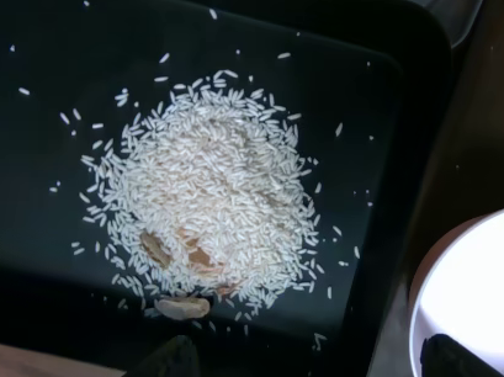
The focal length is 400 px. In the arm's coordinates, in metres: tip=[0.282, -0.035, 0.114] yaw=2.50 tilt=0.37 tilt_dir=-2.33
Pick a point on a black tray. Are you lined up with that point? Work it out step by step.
Black tray: pixel (4, 288)
Spot straight below the gripper: (295, 258)
Gap right in the image ≈ -0.157 m
Gap up in the image ≈ -0.017 m
Image right, in the arm's axes = (cos(yaw), sin(yaw)) = (cos(2.50), sin(2.50)) = (-0.801, 0.598)
Image up, in the arm's axes = (-sin(yaw), cos(yaw)) = (-0.598, -0.801)
Move = gap right × image right + gap up × image up = -0.157 × (-0.801, 0.598) + (-0.017) × (-0.598, -0.801) = (0.136, -0.080) m
Goal = tip + move = (0.282, -0.035) + (0.136, -0.080) = (0.418, -0.115) m
Length of the move = √(0.136² + (-0.080)²) = 0.158 m
Lined up (within 0.02 m)? 0.158 ≥ 0.02, so no
